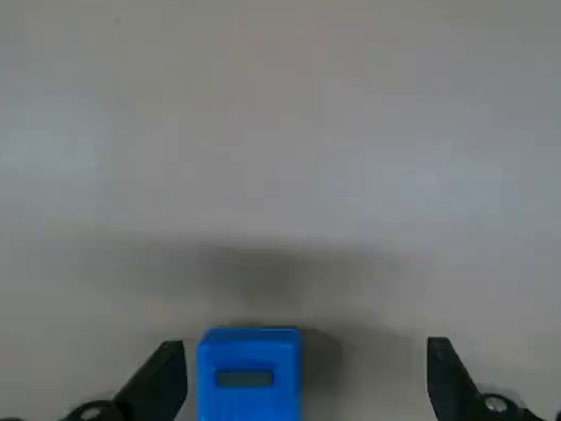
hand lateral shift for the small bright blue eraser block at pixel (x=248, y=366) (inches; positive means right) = -1.4
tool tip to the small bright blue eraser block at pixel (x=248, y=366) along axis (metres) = 0.050
